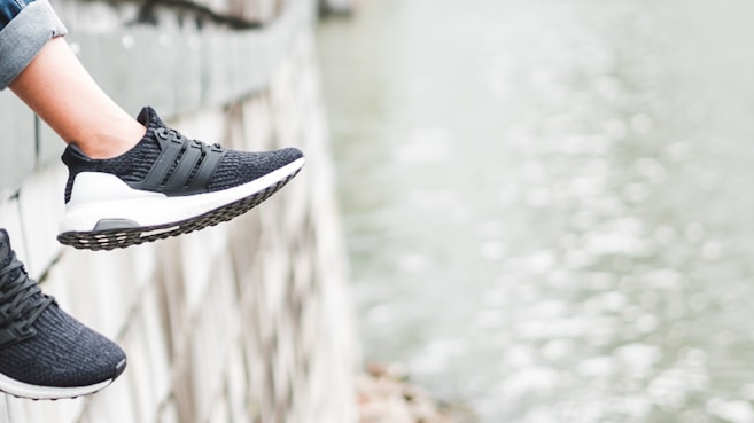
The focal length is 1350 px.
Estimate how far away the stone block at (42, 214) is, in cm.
258.6
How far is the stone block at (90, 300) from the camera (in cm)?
280.7
